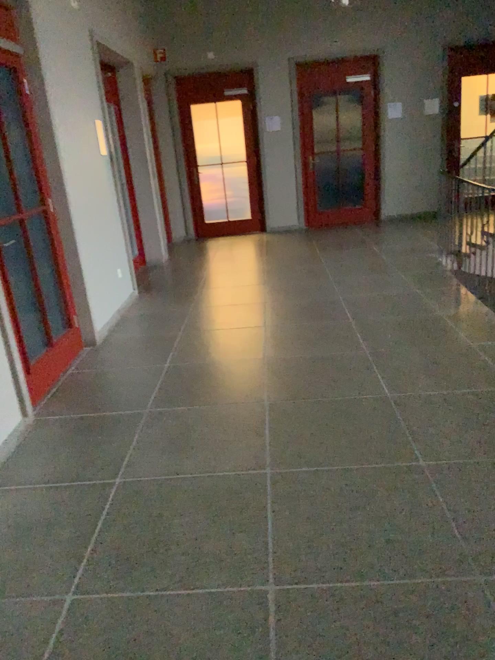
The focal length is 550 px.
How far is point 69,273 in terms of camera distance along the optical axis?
13.1 ft

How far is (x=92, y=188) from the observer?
468cm

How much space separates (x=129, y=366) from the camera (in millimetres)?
3822

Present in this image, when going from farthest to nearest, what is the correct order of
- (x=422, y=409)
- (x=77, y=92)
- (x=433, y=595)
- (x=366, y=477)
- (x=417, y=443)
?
(x=77, y=92), (x=422, y=409), (x=417, y=443), (x=366, y=477), (x=433, y=595)

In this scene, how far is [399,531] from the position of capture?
2025 millimetres

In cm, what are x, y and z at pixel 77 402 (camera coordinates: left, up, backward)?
(102, -48, -331)

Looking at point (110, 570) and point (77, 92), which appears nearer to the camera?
point (110, 570)

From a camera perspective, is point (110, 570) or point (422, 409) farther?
point (422, 409)

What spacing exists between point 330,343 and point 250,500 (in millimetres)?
1804

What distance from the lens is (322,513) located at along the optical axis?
216 centimetres

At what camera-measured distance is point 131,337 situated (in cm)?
438

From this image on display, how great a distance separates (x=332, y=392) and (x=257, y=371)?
0.57 m

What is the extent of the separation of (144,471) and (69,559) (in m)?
0.58

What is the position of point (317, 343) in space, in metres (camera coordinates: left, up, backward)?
(-0.51, -0.14, -3.91)

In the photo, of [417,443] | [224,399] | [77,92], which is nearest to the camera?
[417,443]

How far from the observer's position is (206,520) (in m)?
2.18

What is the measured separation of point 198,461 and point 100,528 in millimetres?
572

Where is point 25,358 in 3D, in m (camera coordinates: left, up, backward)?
(1.29, -0.21, -3.21)

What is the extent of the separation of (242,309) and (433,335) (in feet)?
5.46

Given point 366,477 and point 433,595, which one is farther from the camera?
point 366,477

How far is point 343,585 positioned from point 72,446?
1601 mm

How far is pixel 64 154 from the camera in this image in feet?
13.3

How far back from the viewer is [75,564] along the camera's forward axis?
2.01 meters
